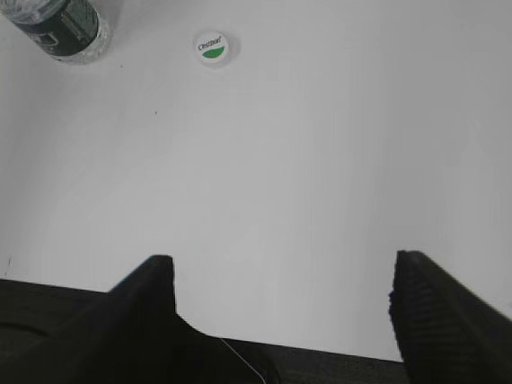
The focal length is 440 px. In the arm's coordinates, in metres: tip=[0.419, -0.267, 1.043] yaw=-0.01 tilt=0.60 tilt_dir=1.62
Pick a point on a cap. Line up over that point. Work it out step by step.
Cap: pixel (211, 47)
Going straight down, the gripper lands at: (291, 277)
Gap right in the picture ≈ -0.071 m
Gap up in the picture ≈ 0.205 m
Picture right, in the arm's axes = (cos(yaw), sin(yaw)) = (cos(-0.01), sin(-0.01)) = (1.000, -0.010)
Picture up, in the arm's axes = (-sin(yaw), cos(yaw)) = (0.010, 1.000)
Move = gap right · picture right + gap up · picture up = -0.071 · (1.000, -0.010) + 0.205 · (0.010, 1.000) = (-0.069, 0.206) m
Target = tip + move = (0.419, -0.267) + (-0.069, 0.206) = (0.350, -0.061) m
Distance to move = √((-0.069)² + 0.206²) = 0.217 m
Already lined up (within 0.02 m)? 0.217 ≥ 0.02, so no
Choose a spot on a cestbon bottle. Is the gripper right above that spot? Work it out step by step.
Cestbon bottle: pixel (56, 25)
Going straight down, the gripper lands at: (291, 277)
Gap right in the picture ≈ -0.182 m
Gap up in the picture ≈ 0.196 m
Picture right, in the arm's axes = (cos(yaw), sin(yaw)) = (cos(-0.01), sin(-0.01)) = (1.000, -0.010)
Picture up, in the arm's axes = (-sin(yaw), cos(yaw)) = (0.010, 1.000)
Move = gap right · picture right + gap up · picture up = -0.182 · (1.000, -0.010) + 0.196 · (0.010, 1.000) = (-0.180, 0.198) m
Target = tip + move = (0.419, -0.267) + (-0.180, 0.198) = (0.239, -0.069) m
Distance to move = √((-0.180)² + 0.198²) = 0.268 m
Lined up (within 0.02 m)? 0.268 ≥ 0.02, so no
